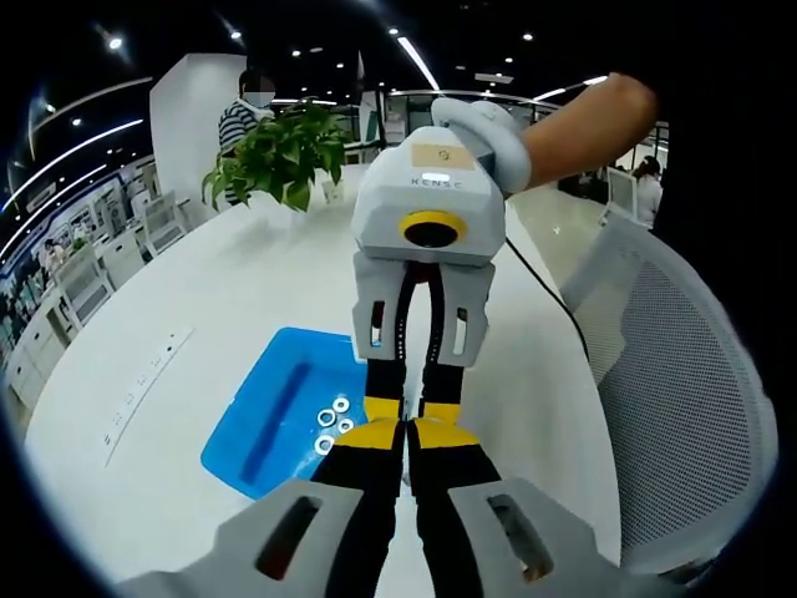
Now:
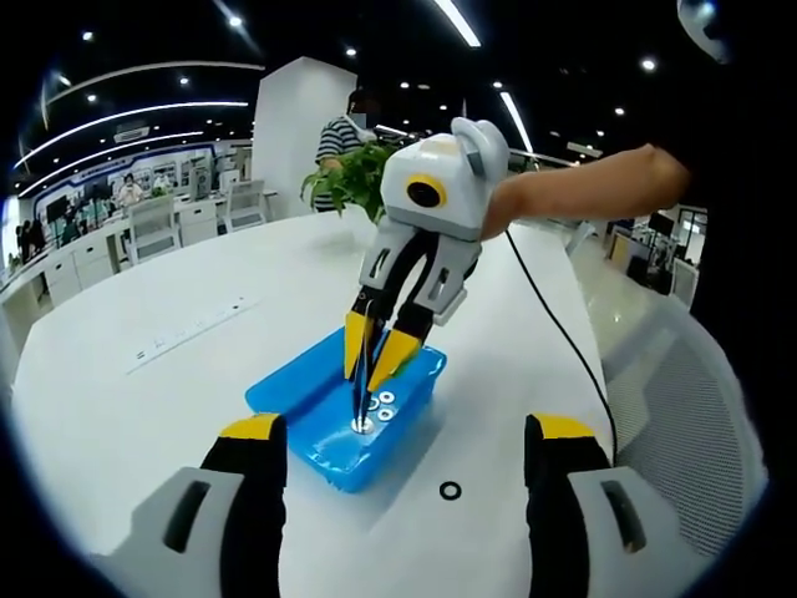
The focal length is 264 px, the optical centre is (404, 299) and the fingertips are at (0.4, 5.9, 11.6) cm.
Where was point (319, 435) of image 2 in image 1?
[288, 472]
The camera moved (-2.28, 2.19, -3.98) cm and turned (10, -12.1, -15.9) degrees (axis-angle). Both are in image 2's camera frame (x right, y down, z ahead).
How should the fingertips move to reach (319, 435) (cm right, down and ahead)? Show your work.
Match in image 1: (288, 472)
Lens distortion: too large to triangulate
Estimated depth ≈ 21.5 cm
Right of the camera ≈ -8.0 cm
Down from the camera ≈ 12.7 cm
Offset = (right, down, depth) − fingertips = (-8.0, 12.7, 21.5) − (0.4, 5.9, 11.6) = (-8.4, 6.8, 9.9) cm
Is that point where the fingertips would close? no
